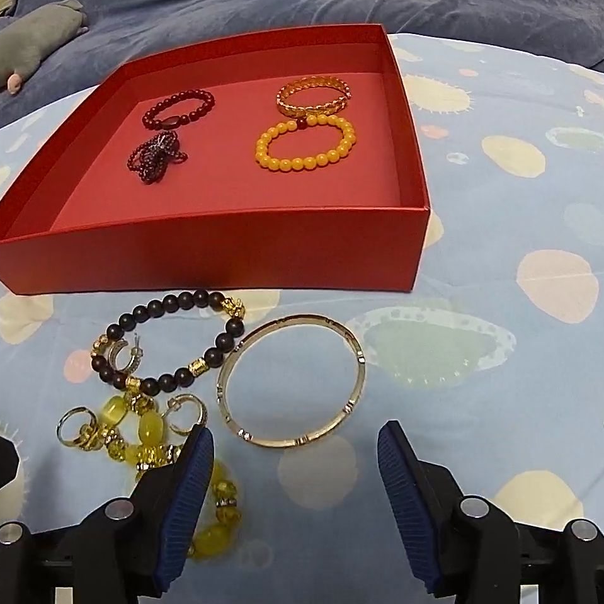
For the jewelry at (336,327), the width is 6.2 cm.
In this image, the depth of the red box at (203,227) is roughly 14.4 cm.
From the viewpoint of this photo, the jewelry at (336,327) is 16.5 cm away.
